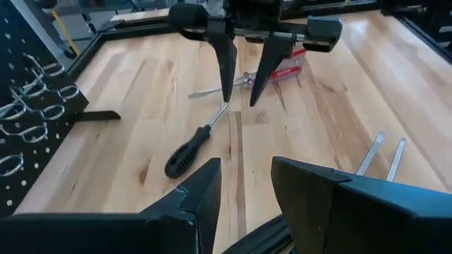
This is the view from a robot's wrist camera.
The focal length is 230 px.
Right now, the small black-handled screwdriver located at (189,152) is 203 mm from the gripper tips.
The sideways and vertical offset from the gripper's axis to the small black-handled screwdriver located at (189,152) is 61 mm left and 76 mm down.
